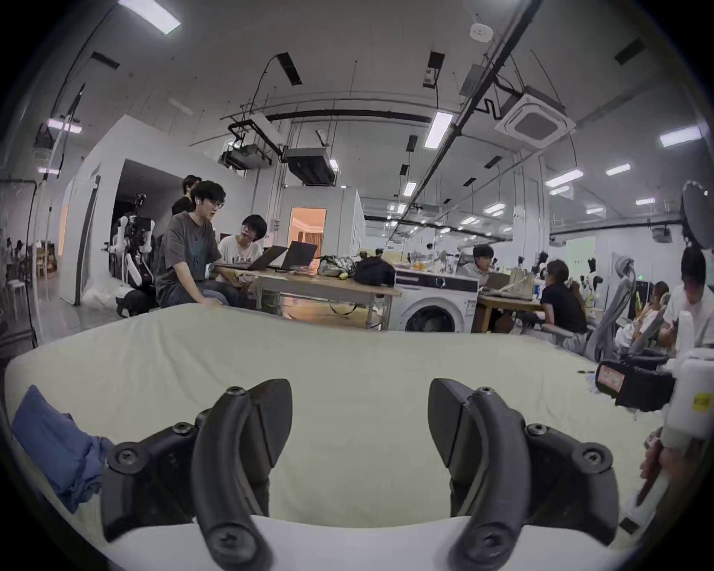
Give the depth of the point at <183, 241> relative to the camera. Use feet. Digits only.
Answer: 3.3
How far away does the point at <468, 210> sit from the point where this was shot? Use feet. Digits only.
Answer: 25.2
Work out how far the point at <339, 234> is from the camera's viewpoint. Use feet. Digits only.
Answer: 20.3
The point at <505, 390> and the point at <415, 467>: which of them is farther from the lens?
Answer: point at <505, 390>
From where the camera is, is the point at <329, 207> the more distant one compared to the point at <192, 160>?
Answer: Yes
